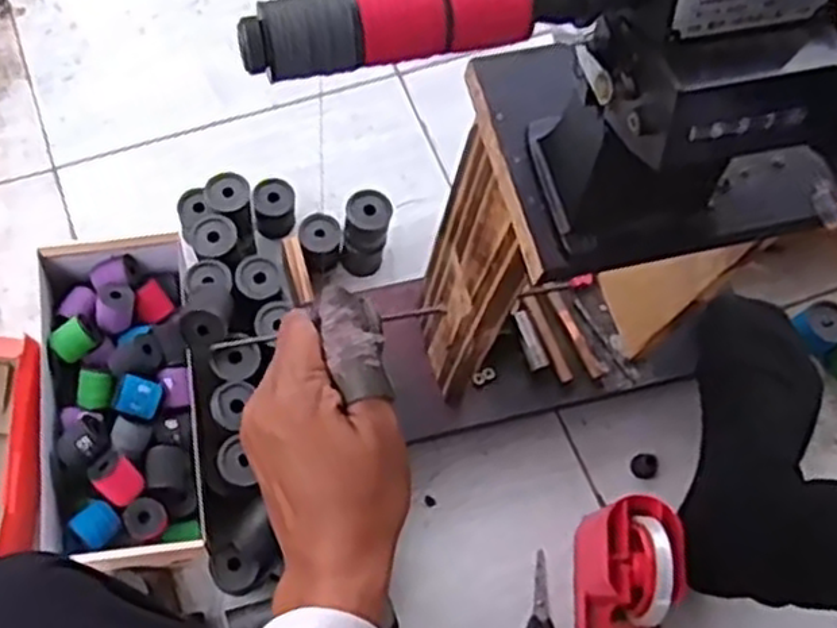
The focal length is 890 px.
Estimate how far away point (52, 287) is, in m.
0.779
